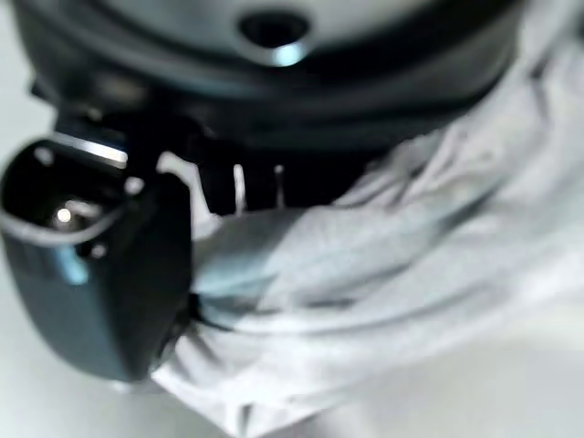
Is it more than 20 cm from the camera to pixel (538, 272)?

No

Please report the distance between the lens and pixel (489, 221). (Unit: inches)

3.6 in

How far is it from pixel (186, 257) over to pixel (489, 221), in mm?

97 mm

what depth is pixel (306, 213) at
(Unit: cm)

8.9 cm

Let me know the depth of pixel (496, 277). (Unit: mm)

97 mm

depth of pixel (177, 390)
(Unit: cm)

9.8 cm

